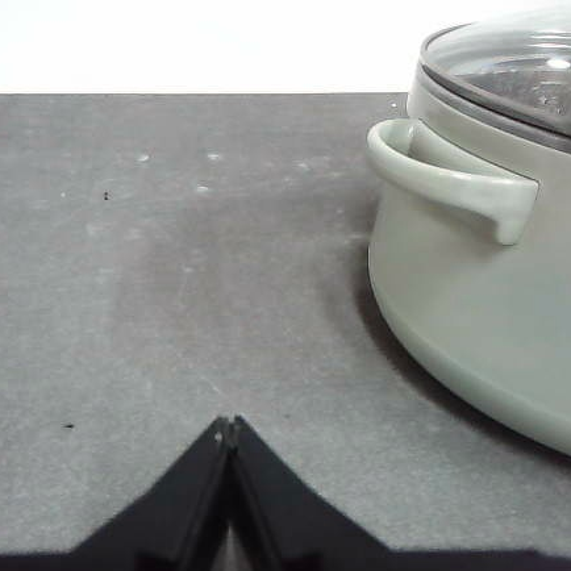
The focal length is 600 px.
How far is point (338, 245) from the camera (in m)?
0.412
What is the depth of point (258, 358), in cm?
31.2
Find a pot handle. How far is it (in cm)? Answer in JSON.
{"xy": [424, 150], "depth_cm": 24.4}
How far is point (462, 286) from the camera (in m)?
0.241
